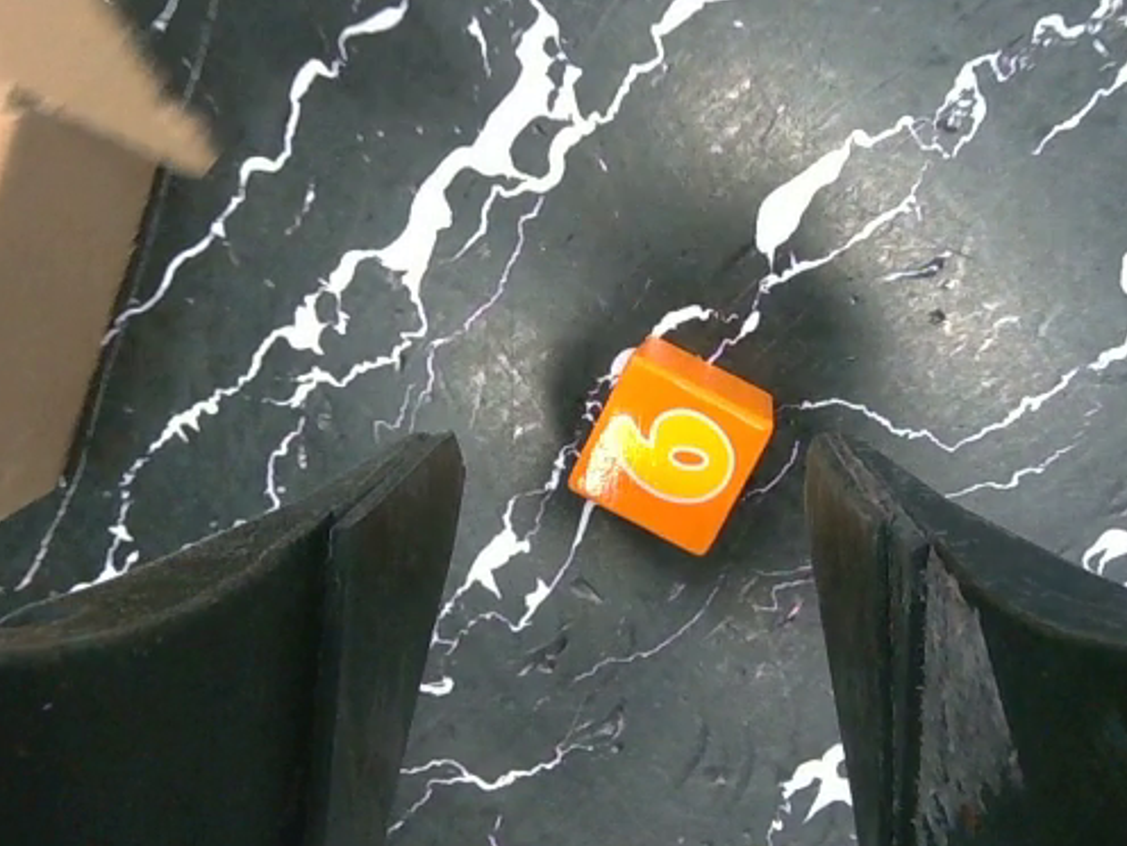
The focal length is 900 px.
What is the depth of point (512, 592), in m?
0.20
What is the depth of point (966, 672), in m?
0.07
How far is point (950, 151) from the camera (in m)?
0.18
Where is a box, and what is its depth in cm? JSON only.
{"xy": [73, 203], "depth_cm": 17.3}
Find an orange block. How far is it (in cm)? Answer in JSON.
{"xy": [680, 435], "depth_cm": 16.0}
